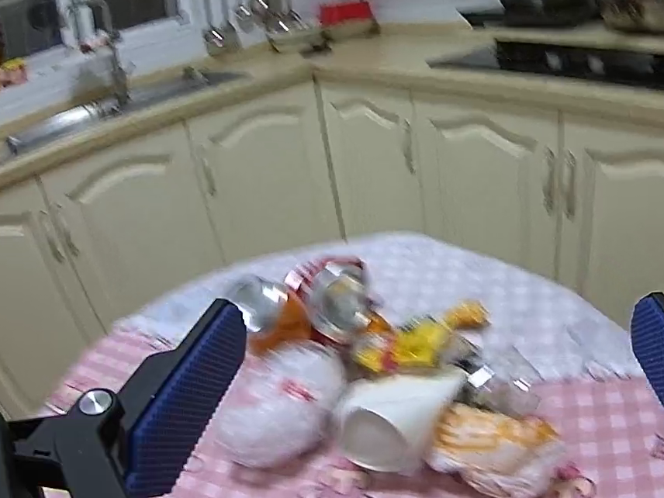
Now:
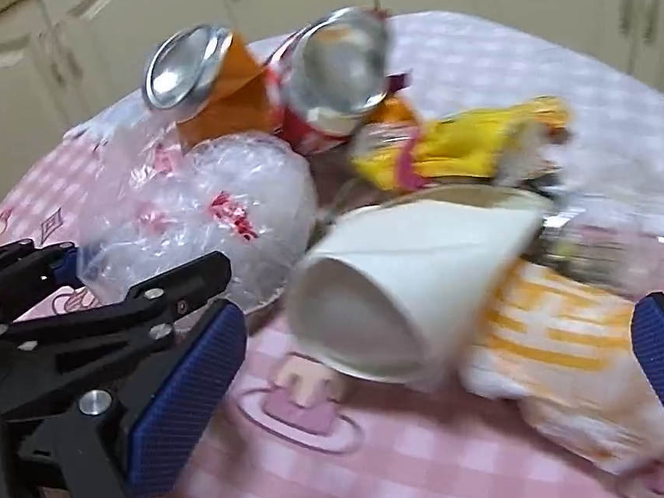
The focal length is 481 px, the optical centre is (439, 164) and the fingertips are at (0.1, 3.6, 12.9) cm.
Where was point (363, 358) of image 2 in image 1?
[376, 459]
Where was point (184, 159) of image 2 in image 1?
[260, 363]
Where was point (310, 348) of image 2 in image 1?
[348, 456]
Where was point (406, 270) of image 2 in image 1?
[395, 410]
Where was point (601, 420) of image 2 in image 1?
[502, 475]
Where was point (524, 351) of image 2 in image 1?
[458, 446]
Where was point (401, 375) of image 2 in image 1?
[397, 465]
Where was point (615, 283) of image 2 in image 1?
[507, 410]
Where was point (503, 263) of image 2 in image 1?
[444, 404]
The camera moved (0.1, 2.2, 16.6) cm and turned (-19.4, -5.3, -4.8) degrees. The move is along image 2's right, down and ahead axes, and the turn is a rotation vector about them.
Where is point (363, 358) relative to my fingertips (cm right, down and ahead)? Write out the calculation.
In image 1: (376, 459)
Lens distortion: too large to triangulate
Depth by eye ≈ 15.2 cm
Right of the camera ≈ -2.6 cm
Down from the camera ≈ 6.6 cm
From the fingertips = (right, down, depth) − fingertips = (-2.6, 6.6, 15.2) − (0.1, 3.6, 12.9) = (-2.7, 3.0, 2.3) cm
If I closed now, would that point be between the fingertips? no
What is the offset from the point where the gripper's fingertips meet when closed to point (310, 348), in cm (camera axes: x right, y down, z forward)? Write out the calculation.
In image 1: (348, 456)
Lens distortion: too large to triangulate
Depth by eye ≈ 15.2 cm
Right of the camera ≈ -4.4 cm
Down from the camera ≈ 6.3 cm
From the fingertips = (right, down, depth) − fingertips = (-4.4, 6.3, 15.2) − (0.1, 3.6, 12.9) = (-4.5, 2.7, 2.3) cm
If I closed now, would that point be between the fingertips? no
